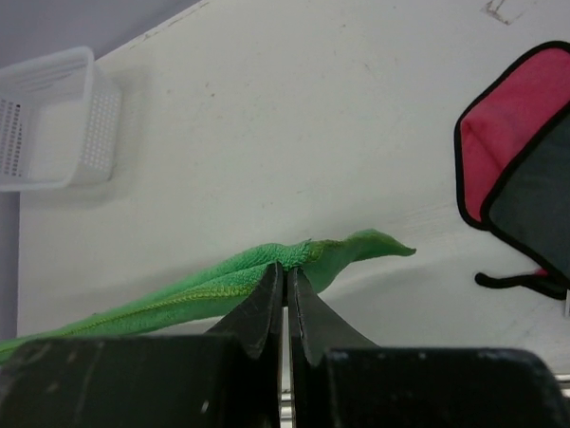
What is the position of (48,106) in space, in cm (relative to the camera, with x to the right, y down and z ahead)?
(-55.2, -25.1, 87.5)

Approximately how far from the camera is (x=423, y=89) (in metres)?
0.499

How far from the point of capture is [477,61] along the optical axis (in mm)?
474

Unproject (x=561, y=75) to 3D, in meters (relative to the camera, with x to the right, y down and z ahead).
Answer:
(0.320, -0.160, 0.426)

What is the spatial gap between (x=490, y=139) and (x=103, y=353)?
0.491 meters

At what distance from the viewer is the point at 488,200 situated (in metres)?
0.436

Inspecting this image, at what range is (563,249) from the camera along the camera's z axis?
37.6cm

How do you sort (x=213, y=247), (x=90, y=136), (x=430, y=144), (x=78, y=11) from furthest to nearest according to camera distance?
(x=78, y=11)
(x=90, y=136)
(x=213, y=247)
(x=430, y=144)

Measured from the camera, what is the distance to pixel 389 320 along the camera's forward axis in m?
0.469

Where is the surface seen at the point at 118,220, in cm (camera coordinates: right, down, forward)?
(-32.0, 1.3, 71.7)

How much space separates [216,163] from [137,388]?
618 mm

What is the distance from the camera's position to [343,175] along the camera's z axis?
529mm

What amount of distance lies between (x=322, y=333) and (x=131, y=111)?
0.778 metres

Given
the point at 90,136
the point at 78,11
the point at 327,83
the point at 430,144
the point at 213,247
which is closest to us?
the point at 430,144

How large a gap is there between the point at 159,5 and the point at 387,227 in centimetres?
62.1

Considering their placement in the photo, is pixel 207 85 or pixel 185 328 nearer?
pixel 185 328

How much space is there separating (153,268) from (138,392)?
2.197 feet

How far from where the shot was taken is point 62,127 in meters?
0.840

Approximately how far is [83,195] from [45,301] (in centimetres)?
23.8

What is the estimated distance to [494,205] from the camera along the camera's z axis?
1.415 feet

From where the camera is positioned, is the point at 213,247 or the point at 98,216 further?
the point at 98,216

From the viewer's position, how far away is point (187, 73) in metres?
0.698
